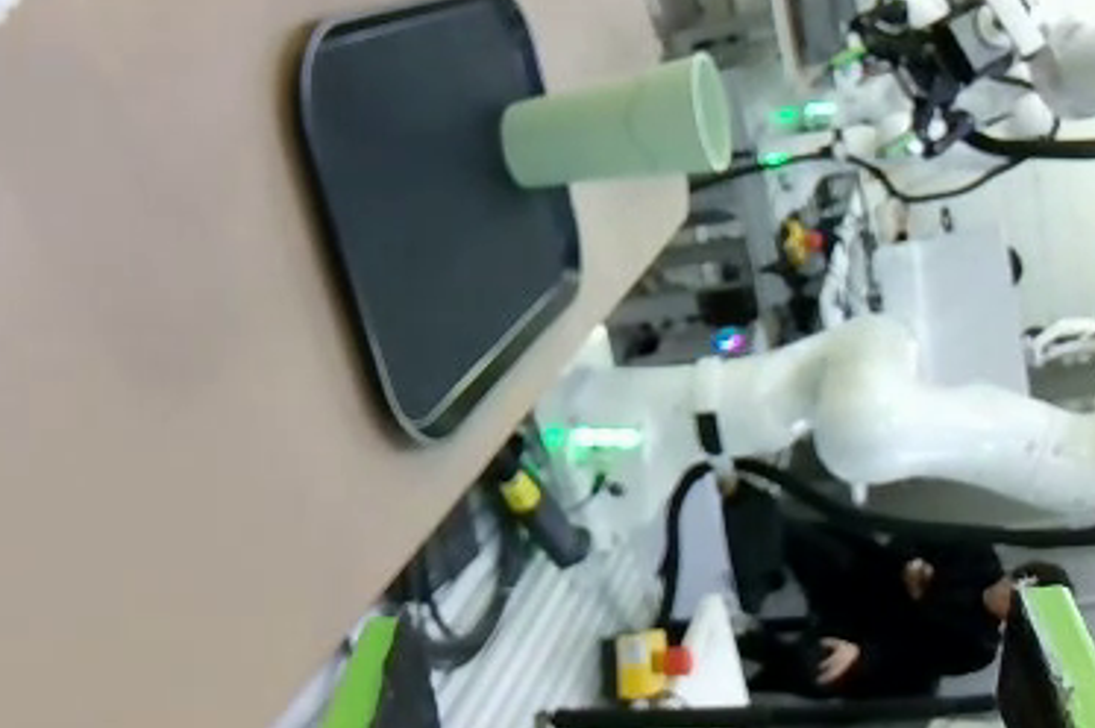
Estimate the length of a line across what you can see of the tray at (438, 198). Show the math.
Real size ≈ 26.1 cm
Edges: (396, 9), (488, 389)
Apparent size = √((488 − 396)² + (389 − 9)²) = 391 px
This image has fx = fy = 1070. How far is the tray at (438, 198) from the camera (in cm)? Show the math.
Distance = focal length × real size ÷ apparent size = 1070 × 26.1 ÷ 391 = 71.4 cm
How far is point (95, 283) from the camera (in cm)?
40.8
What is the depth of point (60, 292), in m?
0.39
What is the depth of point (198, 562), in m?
0.44
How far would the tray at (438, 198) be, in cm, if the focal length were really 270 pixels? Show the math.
Distance = focal length × real size ÷ apparent size = 270 × 26.1 ÷ 391 = 18.0 cm
